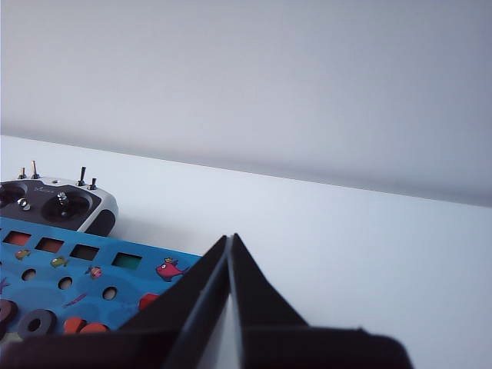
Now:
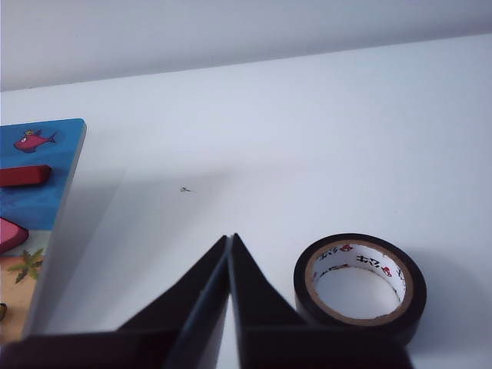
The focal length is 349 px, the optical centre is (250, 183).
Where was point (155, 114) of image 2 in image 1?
[252, 228]
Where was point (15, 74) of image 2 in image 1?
[141, 142]
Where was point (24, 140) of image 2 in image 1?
[163, 266]
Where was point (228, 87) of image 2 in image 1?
[317, 213]
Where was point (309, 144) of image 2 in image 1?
[385, 315]
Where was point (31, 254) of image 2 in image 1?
out of view
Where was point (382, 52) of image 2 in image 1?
[467, 213]
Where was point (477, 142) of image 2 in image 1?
out of view
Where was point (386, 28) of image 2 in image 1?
[476, 187]
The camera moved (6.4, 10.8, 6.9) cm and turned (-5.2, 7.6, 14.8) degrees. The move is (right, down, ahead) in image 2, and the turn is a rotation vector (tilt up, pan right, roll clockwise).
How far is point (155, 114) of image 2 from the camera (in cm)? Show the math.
In image 1: (252, 228)
Lens distortion: small
With the camera's turn undone = (252, 228) rotated by (5.2, -7.6, -14.8) degrees = (214, 201)
Parallax in y = 201 − 114 = 87 px
Pixels from centre = 201 − 183 = 18 px
Depth = (focal length × move down − pixels from centre × move ahead) ÷ parallax = (349 × 10.8 − 18 × 6.9) ÷ 87 = (3769.2 − 124.2) ÷ 87 = 3645 ÷ 87 = 41.9 cm
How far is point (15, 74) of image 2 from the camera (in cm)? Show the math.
In image 1: (141, 142)
Lens distortion: small
With the camera's turn undone = (141, 142) rotated by (5.2, -7.6, -14.8) degrees = (75, 144)
Parallax in y = 144 − 74 = 70 px
Pixels from centre = 144 − 183 = -39 px
Depth = (focal length × move down − pixels from centre × move ahead) ÷ parallax = (349 × 10.8 − (-39) × 6.9) ÷ 70 = (3769.2 − (-269.1)) ÷ 70 = 4038.3 ÷ 70 = 57.7 cm
